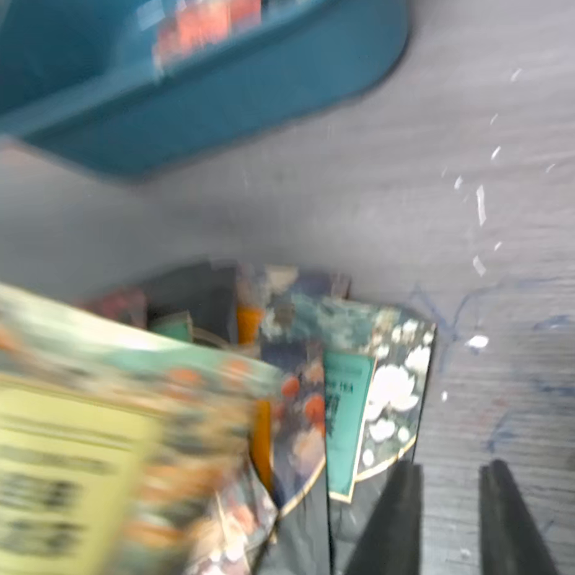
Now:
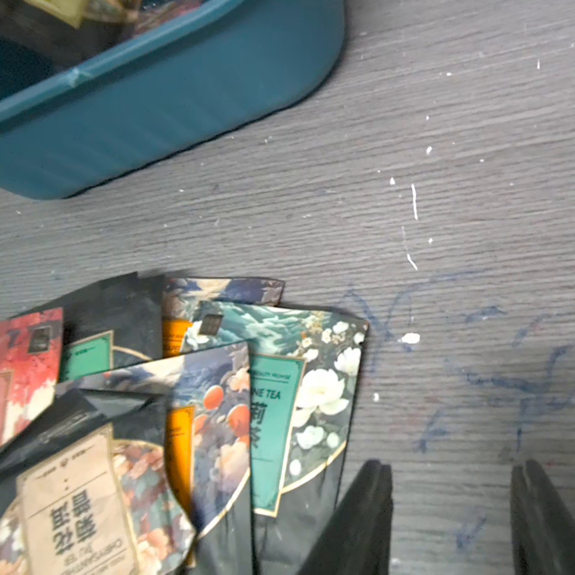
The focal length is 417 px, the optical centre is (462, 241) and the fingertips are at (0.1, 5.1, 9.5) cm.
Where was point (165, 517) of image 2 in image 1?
[249, 495]
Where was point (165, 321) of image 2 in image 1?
[240, 310]
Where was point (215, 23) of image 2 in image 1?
[293, 25]
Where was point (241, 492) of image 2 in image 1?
[317, 477]
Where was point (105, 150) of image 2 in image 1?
[177, 140]
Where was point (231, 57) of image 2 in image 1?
[304, 56]
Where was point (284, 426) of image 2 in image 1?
[357, 418]
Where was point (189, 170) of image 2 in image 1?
[253, 161]
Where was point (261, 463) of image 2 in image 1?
[336, 451]
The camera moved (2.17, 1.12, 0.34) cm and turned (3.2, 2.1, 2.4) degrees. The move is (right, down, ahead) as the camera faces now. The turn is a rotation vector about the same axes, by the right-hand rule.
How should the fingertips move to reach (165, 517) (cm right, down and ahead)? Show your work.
Same point in image 1: (249, 495)
Lens distortion: small
With the camera's turn undone = (249, 495) rotated by (-3.2, -2.1, -2.4) degrees = (233, 543)
Parallax in x = 233 - 165 = 68 px
Pixels from centre = 233 - 462 = -229 px
Depth = (focal length * move right - pixels from centre * move ahead) / parallax = (417 * 2.17 - (-229) * 0.34) / 68 = (904.89 - (-77.86)) / 68 = 982.75 / 68 = 14.5 cm
Right of the camera ≈ -10.4 cm
Down from the camera ≈ 9.0 cm
Offset = (right, down, depth) - fingertips = (-10.4, 9.0, 14.5) - (0.1, 5.1, 9.5) = (-10.5, 3.9, 5.0) cm
Between the fingers? no
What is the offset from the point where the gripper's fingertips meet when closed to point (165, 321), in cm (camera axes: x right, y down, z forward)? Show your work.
Same point in image 1: (240, 310)
Lens distortion: small
With the camera's turn undone = (240, 310) rotated by (-3.2, -2.1, -2.4) degrees = (221, 346)
Parallax in x = 221 - 165 = 56 px
Pixels from centre = 221 - 462 = -241 px
Depth = (focal length * move right - pixels from centre * move ahead) / parallax = (417 * 2.17 - (-241) * 0.34) / 56 = (904.89 - (-81.94)) / 56 = 986.83 / 56 = 17.6 cm
Right of the camera ≈ -12.6 cm
Down from the camera ≈ 3.2 cm
Offset = (right, down, depth) - fingertips = (-12.6, 3.2, 17.6) - (0.1, 5.1, 9.5) = (-12.7, -1.9, 8.1) cm
Between the fingers? no
